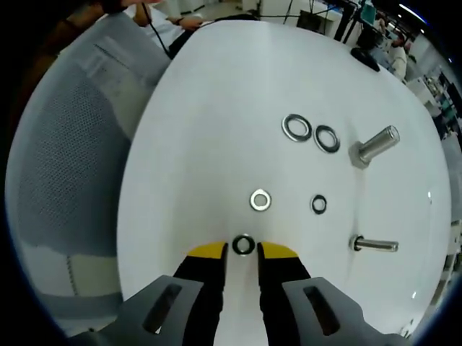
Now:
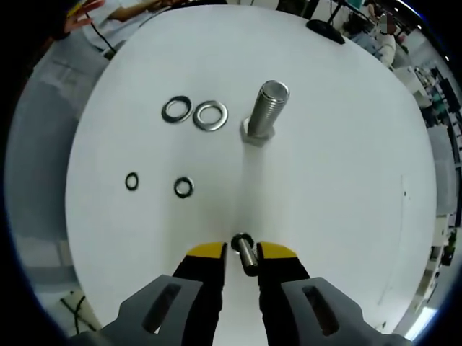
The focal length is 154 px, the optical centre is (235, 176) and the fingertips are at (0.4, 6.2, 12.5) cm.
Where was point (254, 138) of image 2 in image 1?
[360, 162]
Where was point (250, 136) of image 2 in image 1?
[359, 161]
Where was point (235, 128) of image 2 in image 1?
[345, 152]
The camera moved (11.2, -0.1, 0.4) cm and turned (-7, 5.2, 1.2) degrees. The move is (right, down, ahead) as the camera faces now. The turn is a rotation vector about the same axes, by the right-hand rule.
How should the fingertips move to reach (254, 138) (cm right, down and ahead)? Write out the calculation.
In image 1: (360, 162)
Lens distortion: too large to triangulate
Depth ~ 13.5 cm
Right of the camera = (x - centre x) * depth / focal length = (254 - 235) * 13.5 / 154 = 1.7 cm
Down from the camera = (y - centre y) * depth / focal length = (138 - 176) * 13.5 / 154 = -3.3 cm
From the fingertips = (right, down, depth) - fingertips = (1.7, -3.3, 13.5) - (0.4, 6.2, 12.5) = (1.3, -9.5, 1.0) cm
Would closing now pinch that exact spot? no
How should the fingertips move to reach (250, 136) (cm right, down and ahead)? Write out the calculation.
In image 1: (359, 161)
Lens distortion: too large to triangulate
Depth ~ 13.7 cm
Right of the camera = (x - centre x) * depth / focal length = (250 - 235) * 13.7 / 154 = 1.3 cm
Down from the camera = (y - centre y) * depth / focal length = (136 - 176) * 13.7 / 154 = -3.6 cm
From the fingertips = (right, down, depth) - fingertips = (1.3, -3.6, 13.7) - (0.4, 6.2, 12.5) = (0.9, -9.8, 1.2) cm
Would closing now pinch that exact spot? no
